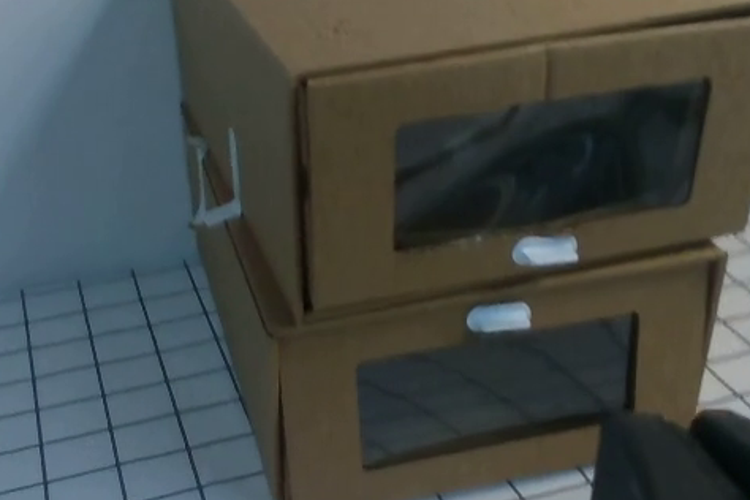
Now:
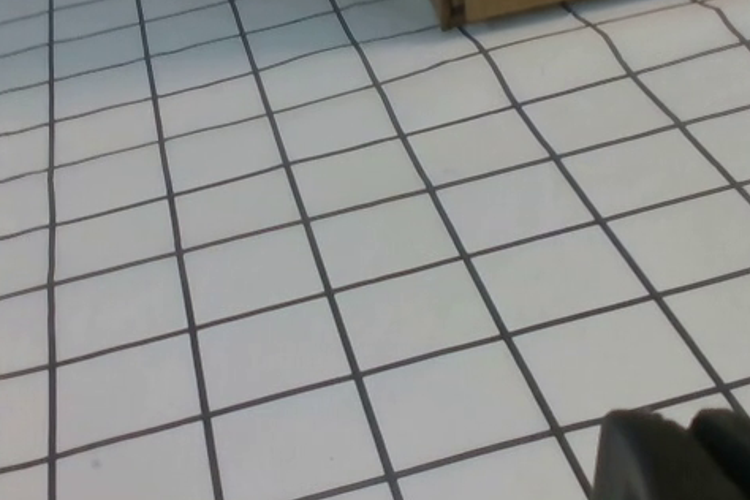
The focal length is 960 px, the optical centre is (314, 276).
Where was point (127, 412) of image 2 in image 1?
out of view
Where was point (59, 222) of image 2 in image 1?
out of view
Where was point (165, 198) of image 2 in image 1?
out of view
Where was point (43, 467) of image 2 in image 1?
out of view
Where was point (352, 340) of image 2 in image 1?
out of view
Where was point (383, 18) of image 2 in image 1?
out of view
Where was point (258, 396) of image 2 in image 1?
out of view
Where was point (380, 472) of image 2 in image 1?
out of view
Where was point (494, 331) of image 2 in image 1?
out of view
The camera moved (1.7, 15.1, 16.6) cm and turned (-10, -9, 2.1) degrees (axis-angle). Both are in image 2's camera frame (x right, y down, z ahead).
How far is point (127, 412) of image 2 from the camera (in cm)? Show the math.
Same point in image 1: out of view, so can't triangulate
Depth by eye ≈ 29.1 cm
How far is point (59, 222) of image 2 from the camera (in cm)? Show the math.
Same point in image 1: out of view, so can't triangulate
Depth by eye ≈ 36.7 cm
